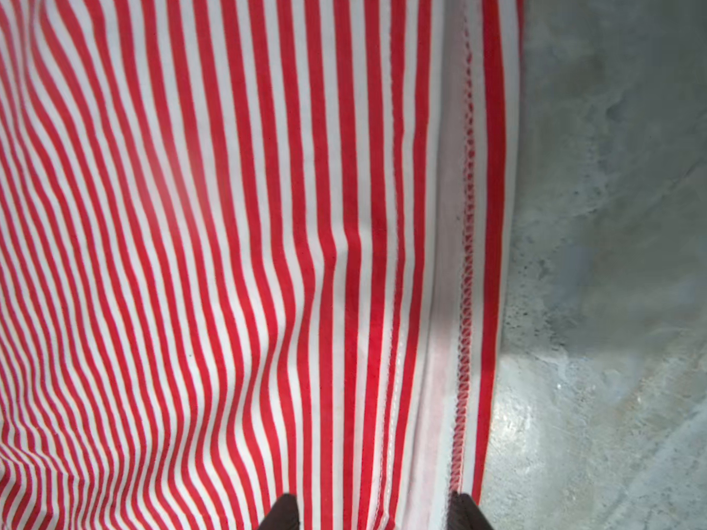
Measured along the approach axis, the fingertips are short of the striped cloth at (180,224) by 0.078 meters.
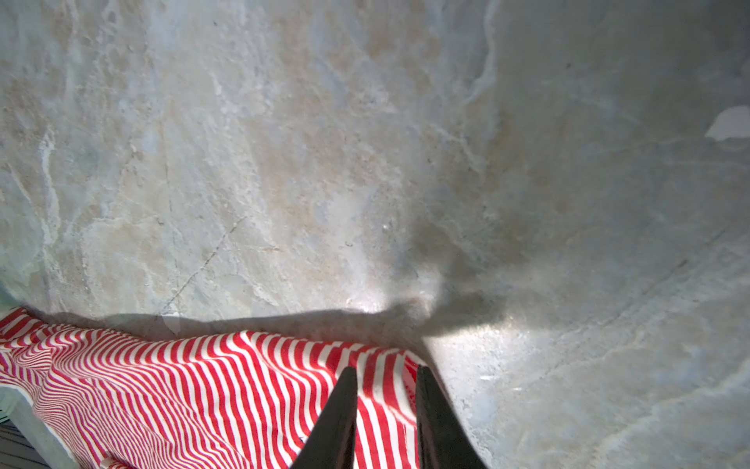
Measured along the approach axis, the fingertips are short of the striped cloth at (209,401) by 0.045 meters.
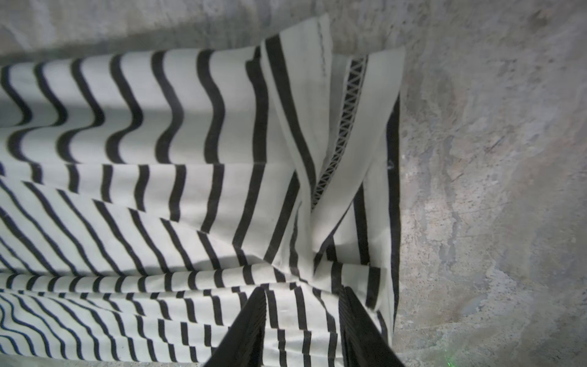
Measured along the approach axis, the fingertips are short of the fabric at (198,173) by 0.033 meters.
